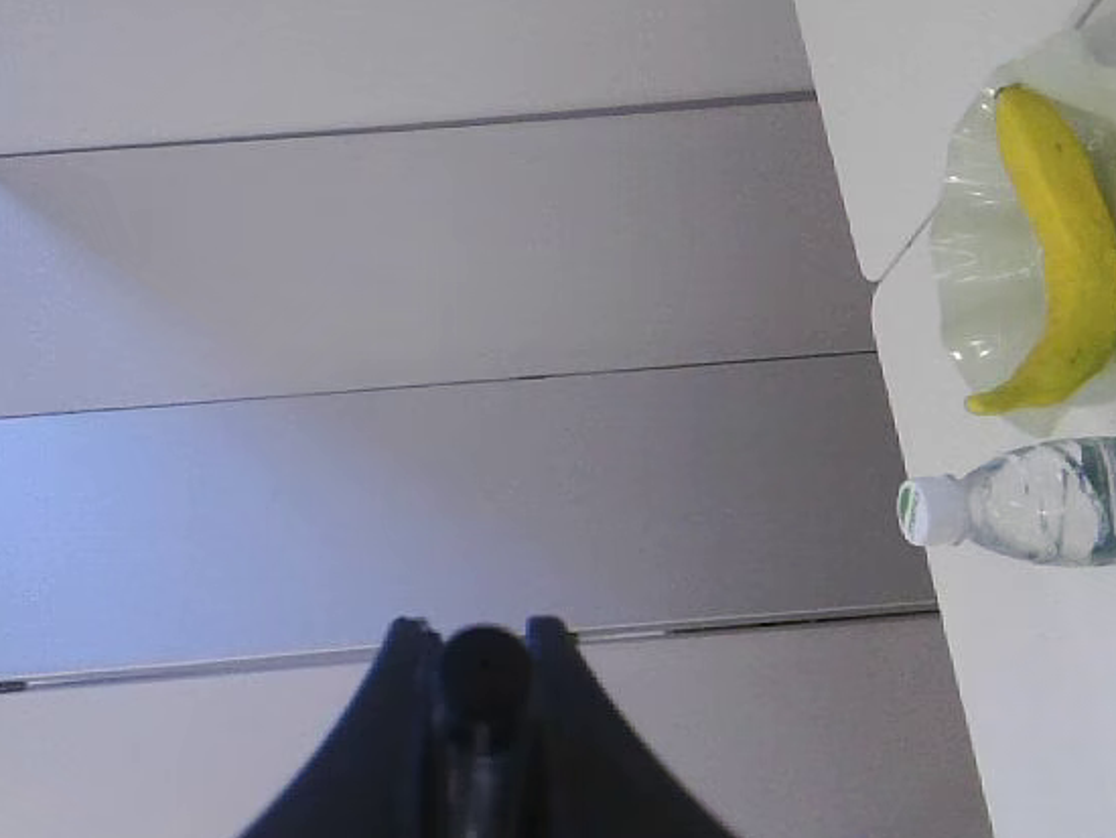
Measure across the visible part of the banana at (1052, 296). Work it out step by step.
Real span ≈ 16.2 cm
Edge pixels: (1042, 405), (1068, 126)
Span in the image = √((1068 - 1042)² + (405 - 126)²) = 280 px
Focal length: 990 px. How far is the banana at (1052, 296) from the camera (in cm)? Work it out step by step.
Distance = focal length × real span / span in the image = 990 × 16.2 / 280 = 57.3 cm
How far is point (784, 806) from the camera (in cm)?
125.0
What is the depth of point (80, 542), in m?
1.34
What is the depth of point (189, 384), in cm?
144.2
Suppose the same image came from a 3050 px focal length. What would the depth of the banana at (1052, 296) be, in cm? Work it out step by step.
Distance = focal length × real span / span in the image = 3050 × 16.2 / 280 = 176.5 cm
